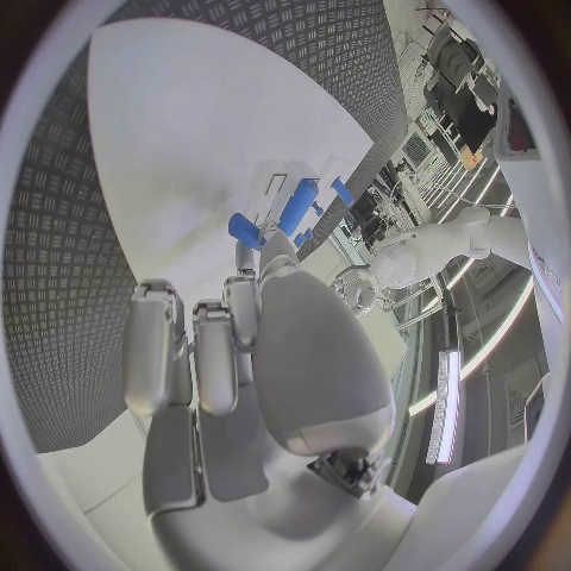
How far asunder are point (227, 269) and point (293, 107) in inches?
6.47

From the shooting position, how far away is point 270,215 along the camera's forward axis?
6.42 inches

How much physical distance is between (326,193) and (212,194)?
223 millimetres

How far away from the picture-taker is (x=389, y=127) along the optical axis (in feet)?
0.756

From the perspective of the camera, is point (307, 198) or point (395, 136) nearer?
point (307, 198)

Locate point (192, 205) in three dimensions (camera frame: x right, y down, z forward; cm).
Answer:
(-6.0, -4.4, 9.5)

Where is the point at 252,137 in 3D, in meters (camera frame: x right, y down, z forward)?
(-0.018, -0.079, 0.089)

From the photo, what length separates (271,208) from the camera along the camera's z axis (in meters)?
0.154

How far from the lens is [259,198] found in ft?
0.438

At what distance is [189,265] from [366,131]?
294mm

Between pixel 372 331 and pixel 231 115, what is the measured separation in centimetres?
138.4

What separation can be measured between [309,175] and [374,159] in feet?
1.097

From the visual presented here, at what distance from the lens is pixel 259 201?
5.34 inches

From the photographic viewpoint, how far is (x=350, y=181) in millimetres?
328

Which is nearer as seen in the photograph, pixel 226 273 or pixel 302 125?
pixel 302 125

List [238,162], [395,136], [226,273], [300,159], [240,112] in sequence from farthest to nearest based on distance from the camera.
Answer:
[395,136], [226,273], [300,159], [238,162], [240,112]

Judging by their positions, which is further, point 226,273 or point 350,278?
point 350,278

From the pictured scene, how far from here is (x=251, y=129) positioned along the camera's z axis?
0.275ft

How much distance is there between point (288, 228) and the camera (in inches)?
6.89

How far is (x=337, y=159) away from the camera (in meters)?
0.195

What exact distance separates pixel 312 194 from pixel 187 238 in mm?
121

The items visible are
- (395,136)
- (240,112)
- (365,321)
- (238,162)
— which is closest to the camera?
(240,112)

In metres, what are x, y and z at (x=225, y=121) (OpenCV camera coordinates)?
(-0.030, -0.073, 0.069)
